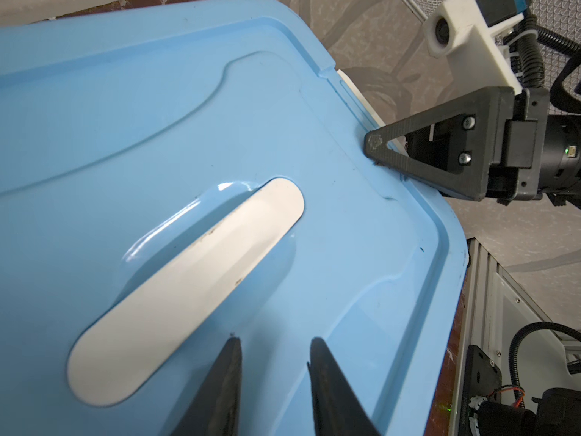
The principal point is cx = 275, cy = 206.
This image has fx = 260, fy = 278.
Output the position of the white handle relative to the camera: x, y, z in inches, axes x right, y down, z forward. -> (-2.0, 1.7, 3.2)
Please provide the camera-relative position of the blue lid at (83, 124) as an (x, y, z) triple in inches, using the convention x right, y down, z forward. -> (-3.0, -1.2, 4.0)
